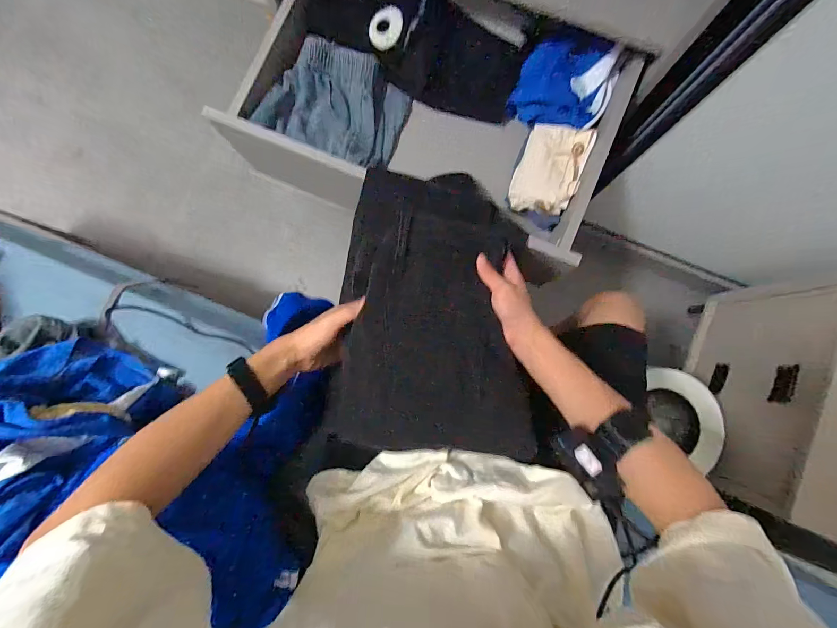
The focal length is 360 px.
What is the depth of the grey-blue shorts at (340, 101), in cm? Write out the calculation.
Endpoints: (267, 91), (397, 146)
Actual span ≈ 28.3 cm
Apparent span = √((397 − 267)² + (146 − 91)²) = 141 px
Distance = focal length × actual span / apparent span = 360 × 28.3 / 141 = 72.3 cm
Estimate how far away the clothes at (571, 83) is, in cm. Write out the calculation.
Endpoints: (516, 83), (614, 83)
Actual span ≈ 19.4 cm
Apparent span = 614 − 516 = 98 px
Distance = focal length × actual span / apparent span = 360 × 19.4 / 98 = 71.3 cm
